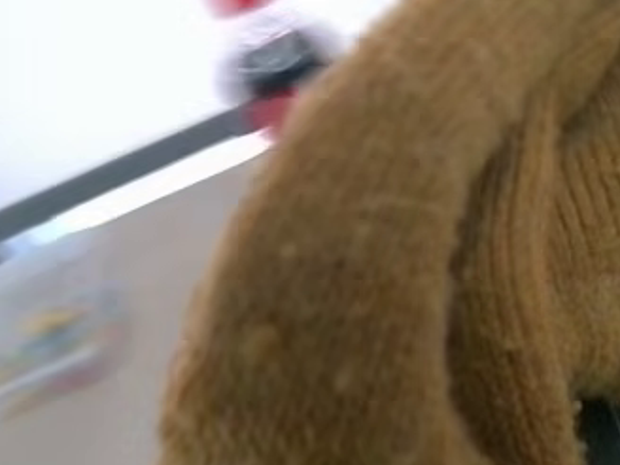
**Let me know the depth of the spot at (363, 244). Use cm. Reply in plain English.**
Looking through the camera, the spot at (363, 244) is about 5.6 centimeters away.

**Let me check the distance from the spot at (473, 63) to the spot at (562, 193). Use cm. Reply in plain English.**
Measured point to point, the spot at (473, 63) and the spot at (562, 193) are 2.2 centimeters apart.

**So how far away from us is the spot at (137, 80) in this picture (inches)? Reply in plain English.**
The spot at (137, 80) has a depth from the camera of 30.0 inches.

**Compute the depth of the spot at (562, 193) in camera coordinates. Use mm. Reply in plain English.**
The camera sees the spot at (562, 193) at a depth of 74 millimeters.

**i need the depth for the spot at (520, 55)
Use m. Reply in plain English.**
From the viewpoint of this photo, the spot at (520, 55) is 0.063 meters away.

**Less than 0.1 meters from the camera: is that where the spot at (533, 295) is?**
Yes

